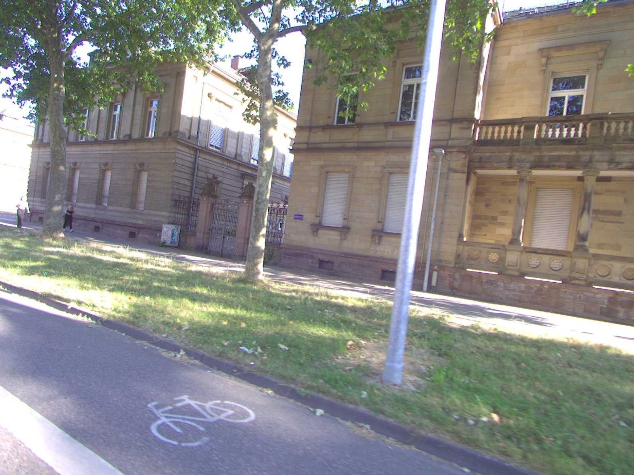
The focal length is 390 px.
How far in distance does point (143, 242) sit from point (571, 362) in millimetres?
19835

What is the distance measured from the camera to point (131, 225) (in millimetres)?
21307

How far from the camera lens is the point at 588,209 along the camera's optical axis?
11.2m

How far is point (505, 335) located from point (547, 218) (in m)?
8.16

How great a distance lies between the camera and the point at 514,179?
13.9m

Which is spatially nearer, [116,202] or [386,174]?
[386,174]

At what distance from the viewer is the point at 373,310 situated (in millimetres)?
7988

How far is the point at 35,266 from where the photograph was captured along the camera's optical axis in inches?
366

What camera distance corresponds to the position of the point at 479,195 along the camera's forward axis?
14.4m

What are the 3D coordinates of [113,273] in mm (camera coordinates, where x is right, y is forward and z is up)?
(-4842, 9162, -834)

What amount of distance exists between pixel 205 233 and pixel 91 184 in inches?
409

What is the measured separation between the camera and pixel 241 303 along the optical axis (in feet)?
24.1

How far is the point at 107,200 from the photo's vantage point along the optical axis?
22990mm

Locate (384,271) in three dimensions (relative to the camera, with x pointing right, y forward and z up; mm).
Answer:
(2404, 14083, -1170)

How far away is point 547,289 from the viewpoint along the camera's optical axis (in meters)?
11.5

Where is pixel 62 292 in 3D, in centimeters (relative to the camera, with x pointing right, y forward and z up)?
(-456, 685, -94)

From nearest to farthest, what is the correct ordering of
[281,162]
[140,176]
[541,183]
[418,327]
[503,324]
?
[418,327] < [503,324] < [541,183] < [140,176] < [281,162]

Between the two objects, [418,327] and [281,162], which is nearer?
[418,327]

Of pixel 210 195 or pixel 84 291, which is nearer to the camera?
pixel 84 291

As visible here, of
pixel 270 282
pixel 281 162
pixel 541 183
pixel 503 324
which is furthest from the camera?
pixel 281 162

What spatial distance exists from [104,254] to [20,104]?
11.6 metres

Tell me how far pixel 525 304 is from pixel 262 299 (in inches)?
322

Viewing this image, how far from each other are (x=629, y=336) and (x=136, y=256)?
46.0ft
